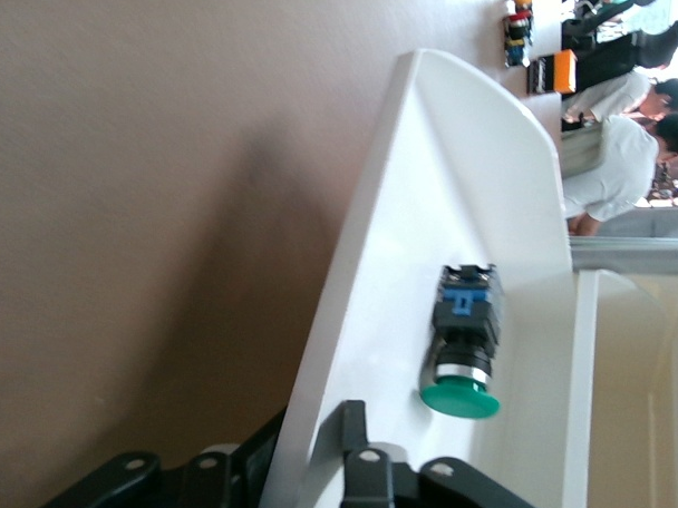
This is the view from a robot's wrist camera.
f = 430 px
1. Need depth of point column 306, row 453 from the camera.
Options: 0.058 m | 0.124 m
0.124 m
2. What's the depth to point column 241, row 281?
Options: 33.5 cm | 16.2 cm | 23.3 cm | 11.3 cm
23.3 cm
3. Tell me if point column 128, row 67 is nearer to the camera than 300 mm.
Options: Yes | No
Yes
